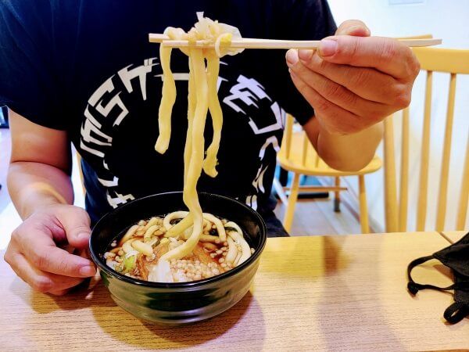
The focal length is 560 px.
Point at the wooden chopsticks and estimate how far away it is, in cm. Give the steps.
Position in the image: (266, 42)
Endpoints: (148, 40), (439, 42)
Apparent size = √((439 − 148)² + (42 − 40)²) = 291 px
Actual size ≈ 23.9 cm
Distance = focal length × actual size ÷ apparent size = 560 × 23.9 ÷ 291 = 46.0 cm
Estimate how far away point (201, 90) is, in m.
0.53
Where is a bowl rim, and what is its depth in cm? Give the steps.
Position in the image: (189, 283)
Endpoints: (91, 255), (266, 239)
Apparent size = √((266 − 91)² + (255 − 239)²) = 176 px
Actual size ≈ 14.4 cm
Distance = focal length × actual size ÷ apparent size = 560 × 14.4 ÷ 176 = 45.8 cm
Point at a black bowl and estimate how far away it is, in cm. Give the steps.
Position in the image: (177, 293)
Endpoints: (98, 267), (259, 259)
Apparent size = √((259 − 98)² + (267 − 259)²) = 161 px
Actual size ≈ 13.3 cm
Distance = focal length × actual size ÷ apparent size = 560 × 13.3 ÷ 161 = 46.3 cm
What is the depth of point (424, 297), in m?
0.53
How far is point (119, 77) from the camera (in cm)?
65.6
